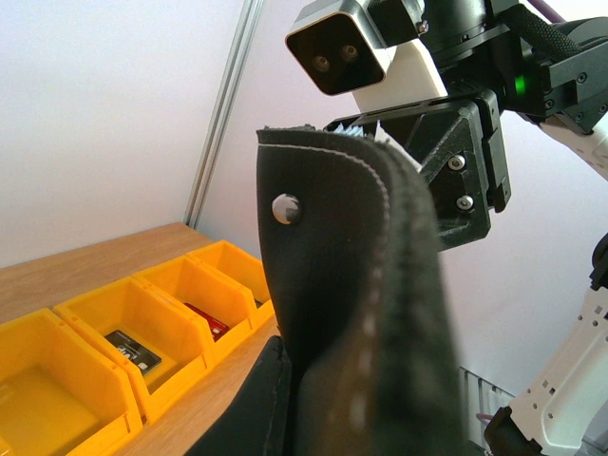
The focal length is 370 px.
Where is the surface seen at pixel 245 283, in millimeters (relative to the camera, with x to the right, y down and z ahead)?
(-112, 118, 755)

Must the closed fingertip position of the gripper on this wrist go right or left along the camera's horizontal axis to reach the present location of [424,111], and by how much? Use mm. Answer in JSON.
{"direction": "right", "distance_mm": 57}

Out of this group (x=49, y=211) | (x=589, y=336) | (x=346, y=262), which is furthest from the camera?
(x=49, y=211)

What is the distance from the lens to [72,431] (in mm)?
400

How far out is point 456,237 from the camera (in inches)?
6.77

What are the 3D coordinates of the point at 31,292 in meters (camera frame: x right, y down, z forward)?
(-0.408, 0.101, 0.558)

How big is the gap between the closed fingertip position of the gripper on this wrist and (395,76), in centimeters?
14.8

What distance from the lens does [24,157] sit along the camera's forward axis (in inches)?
21.27

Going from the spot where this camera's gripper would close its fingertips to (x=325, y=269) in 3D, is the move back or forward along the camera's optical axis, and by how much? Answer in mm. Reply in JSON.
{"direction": "back", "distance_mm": 24}

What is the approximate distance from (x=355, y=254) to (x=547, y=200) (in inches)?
29.37

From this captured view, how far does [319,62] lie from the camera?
0.560 feet

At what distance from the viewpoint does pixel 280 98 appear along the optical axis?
0.825m

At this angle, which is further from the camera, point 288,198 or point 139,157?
point 139,157

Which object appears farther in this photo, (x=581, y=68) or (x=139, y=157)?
(x=139, y=157)

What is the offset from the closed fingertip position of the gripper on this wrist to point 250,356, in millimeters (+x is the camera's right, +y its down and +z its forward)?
(-83, 179, 505)

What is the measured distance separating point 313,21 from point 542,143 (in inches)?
25.73

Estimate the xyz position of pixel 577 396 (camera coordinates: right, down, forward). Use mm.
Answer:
(297, 184, 397)

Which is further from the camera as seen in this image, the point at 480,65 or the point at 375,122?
the point at 480,65

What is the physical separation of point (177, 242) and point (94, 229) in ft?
0.592

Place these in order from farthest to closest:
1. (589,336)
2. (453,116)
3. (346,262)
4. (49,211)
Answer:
(49,211) → (589,336) → (453,116) → (346,262)

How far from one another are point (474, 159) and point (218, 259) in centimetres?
64.7

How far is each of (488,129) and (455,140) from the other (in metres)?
0.029

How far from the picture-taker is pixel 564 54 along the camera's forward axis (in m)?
0.201

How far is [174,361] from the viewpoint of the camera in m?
0.531

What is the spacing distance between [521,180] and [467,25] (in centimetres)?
57.2

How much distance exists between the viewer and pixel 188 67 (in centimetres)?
74.1

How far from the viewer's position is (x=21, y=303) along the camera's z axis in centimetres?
53.3
